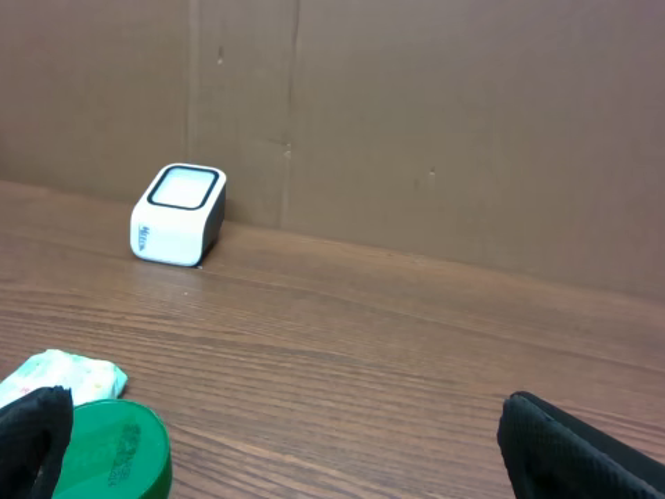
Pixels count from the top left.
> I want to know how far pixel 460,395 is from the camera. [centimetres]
around 38.4 centimetres
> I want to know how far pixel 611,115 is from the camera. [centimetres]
around 53.0 centimetres
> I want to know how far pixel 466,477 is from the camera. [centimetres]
around 31.1 centimetres
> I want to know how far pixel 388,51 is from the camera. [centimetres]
around 53.7 centimetres
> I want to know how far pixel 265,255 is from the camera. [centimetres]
around 57.0 centimetres
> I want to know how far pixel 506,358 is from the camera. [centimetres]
around 44.1 centimetres
